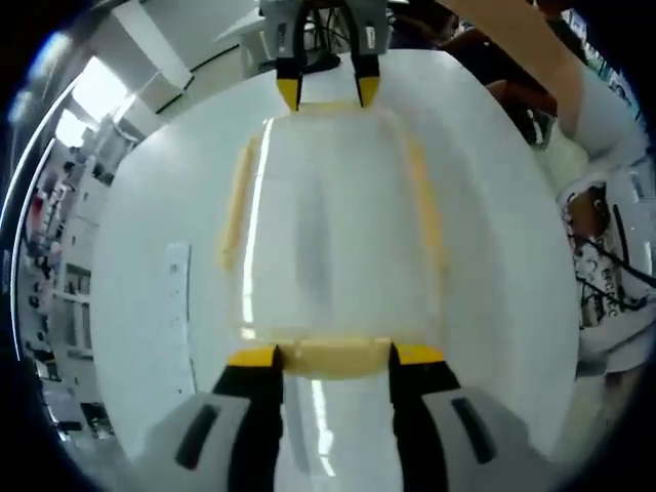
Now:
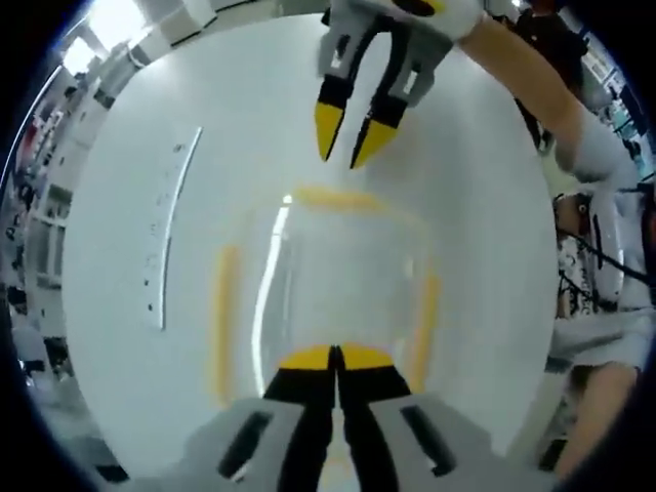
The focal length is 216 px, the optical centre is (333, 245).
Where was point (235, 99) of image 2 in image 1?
[208, 210]
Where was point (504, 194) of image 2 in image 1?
[513, 258]
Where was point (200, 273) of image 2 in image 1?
hidden
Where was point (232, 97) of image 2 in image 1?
[204, 207]
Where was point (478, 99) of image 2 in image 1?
[468, 133]
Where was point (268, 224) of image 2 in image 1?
hidden
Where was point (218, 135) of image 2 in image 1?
[202, 258]
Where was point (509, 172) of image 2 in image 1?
[517, 224]
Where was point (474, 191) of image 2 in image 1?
[477, 272]
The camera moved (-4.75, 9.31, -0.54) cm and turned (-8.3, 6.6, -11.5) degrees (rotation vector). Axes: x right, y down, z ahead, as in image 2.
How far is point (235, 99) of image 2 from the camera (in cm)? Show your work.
Same point in image 1: (208, 210)
Lens distortion: too large to triangulate
Depth by eye ≈ 24.8 cm
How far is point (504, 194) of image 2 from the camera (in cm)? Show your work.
Same point in image 1: (513, 258)
Lens distortion: too large to triangulate
Depth by eye ≈ 21.5 cm
